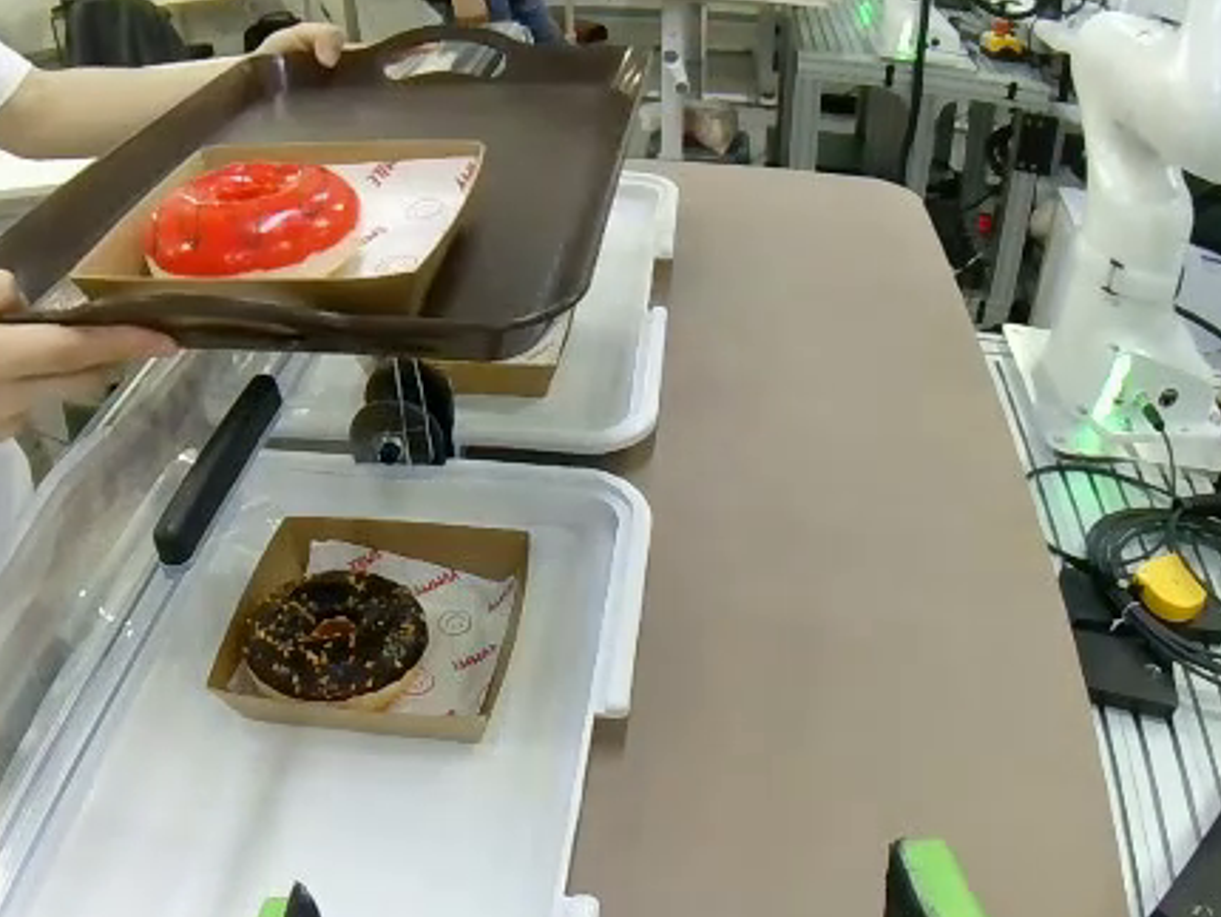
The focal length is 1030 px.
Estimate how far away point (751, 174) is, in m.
1.000
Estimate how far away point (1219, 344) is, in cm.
195.0
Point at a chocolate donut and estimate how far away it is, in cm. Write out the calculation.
Position in the image: (339, 637)
Edge pixels: (251, 626), (425, 650)
Size in the image = √((425 - 251)² + (650 - 626)²) = 176 px
Physical size ≈ 9.1 cm
Depth = focal length · physical size / size in the image = 1030 · 9.1 / 176 = 53.3 cm
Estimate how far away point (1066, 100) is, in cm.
187.6
